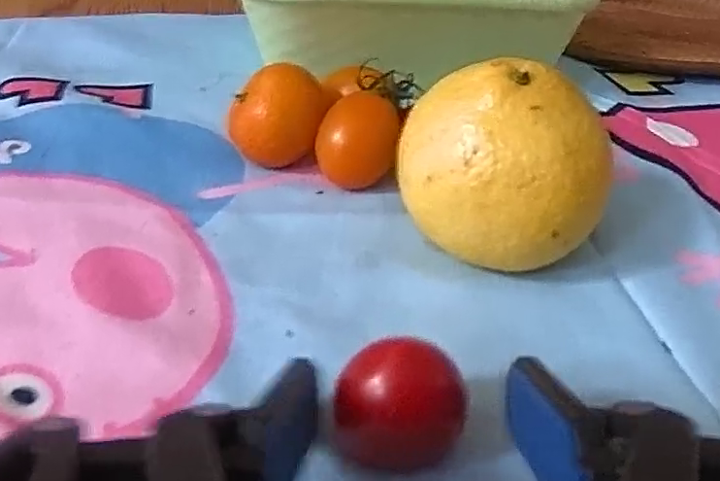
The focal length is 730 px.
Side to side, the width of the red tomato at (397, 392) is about 3 cm.
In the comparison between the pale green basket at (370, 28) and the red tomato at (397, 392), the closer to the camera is the red tomato.
